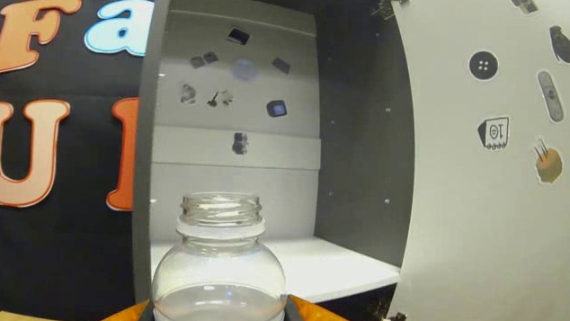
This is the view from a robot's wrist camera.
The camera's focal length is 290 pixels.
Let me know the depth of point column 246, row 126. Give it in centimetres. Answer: 59.4 centimeters
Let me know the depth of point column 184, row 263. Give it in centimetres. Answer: 11.0 centimeters
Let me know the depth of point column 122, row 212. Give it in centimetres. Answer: 61.4 centimeters
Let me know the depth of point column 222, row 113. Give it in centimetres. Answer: 57.3 centimeters
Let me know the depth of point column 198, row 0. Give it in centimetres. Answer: 58.0 centimeters
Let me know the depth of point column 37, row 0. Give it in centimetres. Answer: 52.3 centimeters
